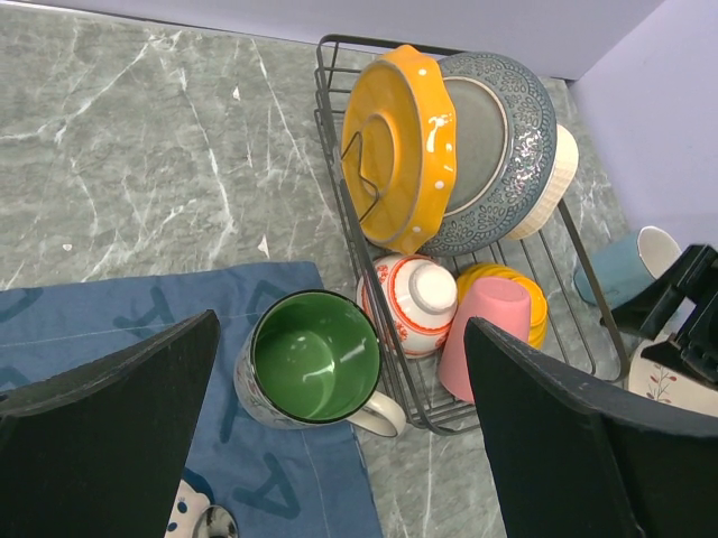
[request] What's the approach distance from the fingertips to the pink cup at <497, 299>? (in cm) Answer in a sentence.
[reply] Along the gripper's pointing direction, the pink cup at <497, 299> lies ahead of the fingertips by 14.3 cm.
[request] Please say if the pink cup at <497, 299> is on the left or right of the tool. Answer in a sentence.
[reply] Measured against the claw, the pink cup at <497, 299> lies right.
